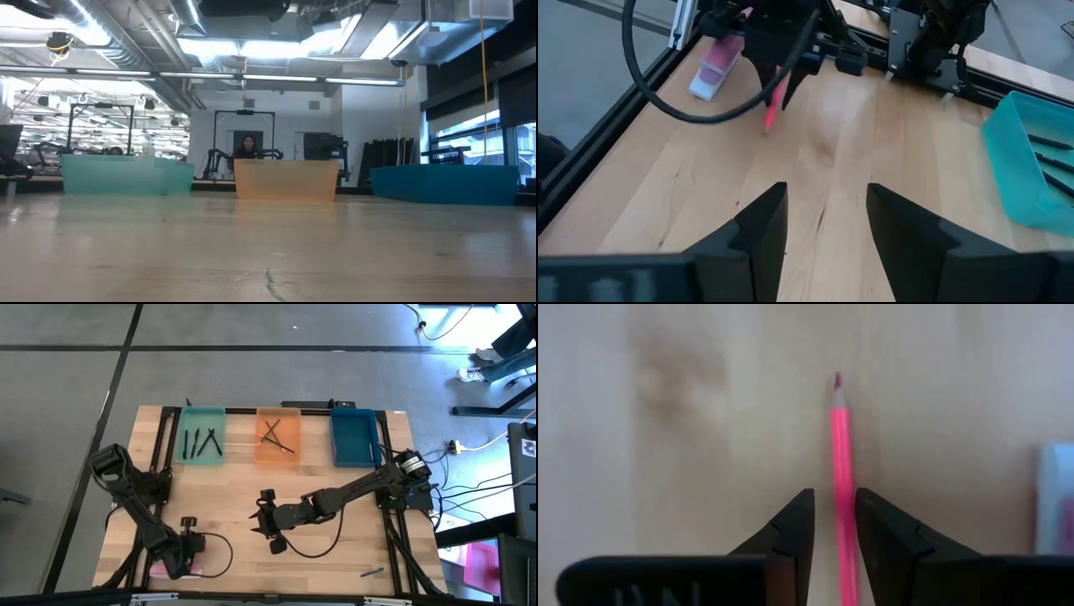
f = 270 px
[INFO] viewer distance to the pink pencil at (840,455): 10.8 cm
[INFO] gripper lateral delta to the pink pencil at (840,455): 0.3 cm to the right
